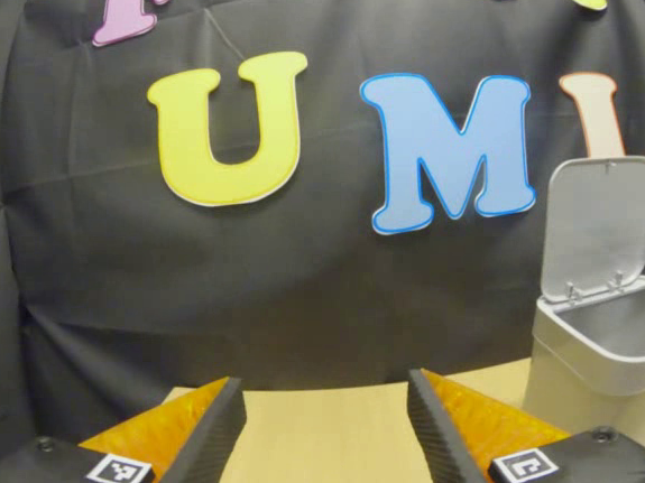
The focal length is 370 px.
Along the camera's viewing axis, point (x=240, y=99) is 57.6 cm out.
The real-world distance between point (x=441, y=212) and point (x=263, y=302) is approximately 36.4 cm.
Point (x=256, y=436) and point (x=261, y=322) are 25.1 cm apart.
The depth at point (x=256, y=436) is 56.2 cm.
The distance from point (x=202, y=167) to point (x=498, y=222) is 53.4 cm.
Measured from the camera, point (x=263, y=302) is 64.5 cm away.
